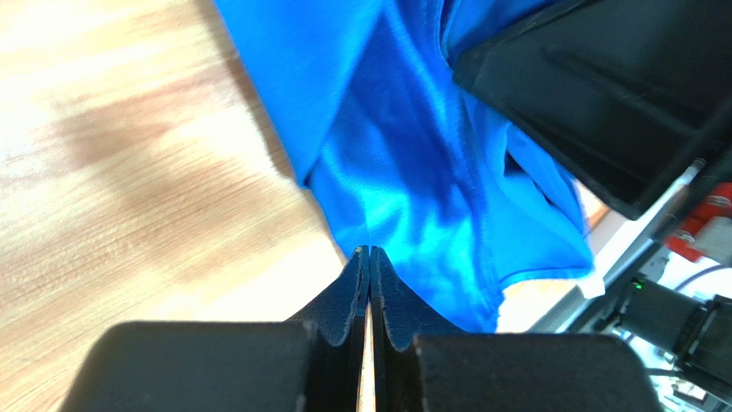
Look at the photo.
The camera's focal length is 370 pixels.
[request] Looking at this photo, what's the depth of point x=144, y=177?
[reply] Approximately 12 cm.
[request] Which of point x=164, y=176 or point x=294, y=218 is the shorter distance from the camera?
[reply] Point x=164, y=176 is nearer.
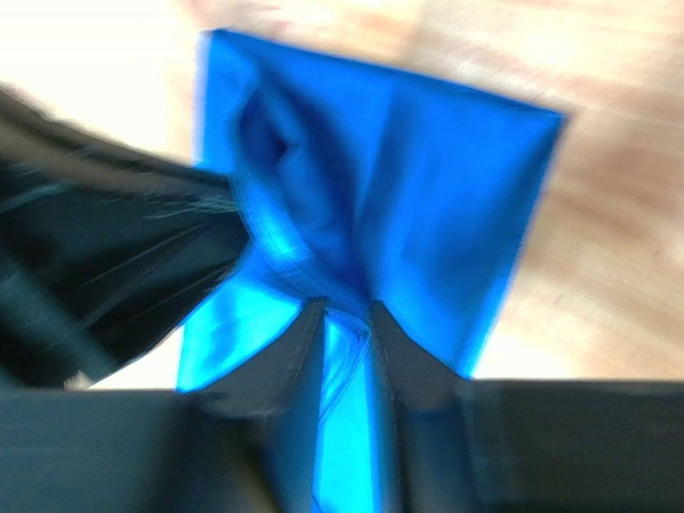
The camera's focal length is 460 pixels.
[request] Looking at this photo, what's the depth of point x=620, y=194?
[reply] Approximately 13 cm.
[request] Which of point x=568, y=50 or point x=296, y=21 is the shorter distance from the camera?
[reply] Point x=568, y=50 is nearer.
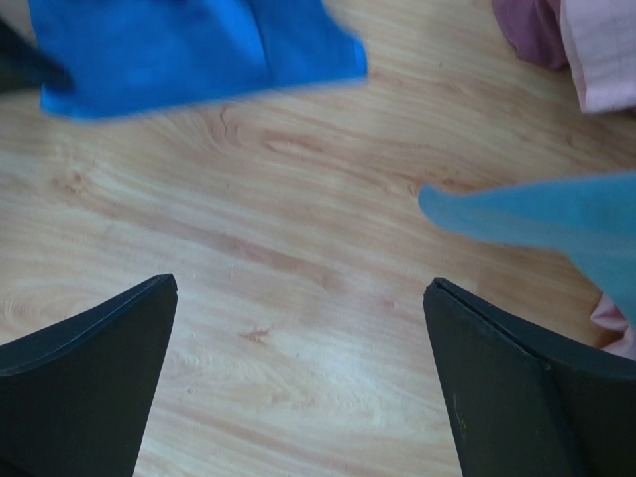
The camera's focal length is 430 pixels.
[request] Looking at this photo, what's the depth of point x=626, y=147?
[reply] Approximately 38 cm.
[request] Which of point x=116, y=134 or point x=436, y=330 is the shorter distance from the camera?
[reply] Point x=436, y=330 is nearer.
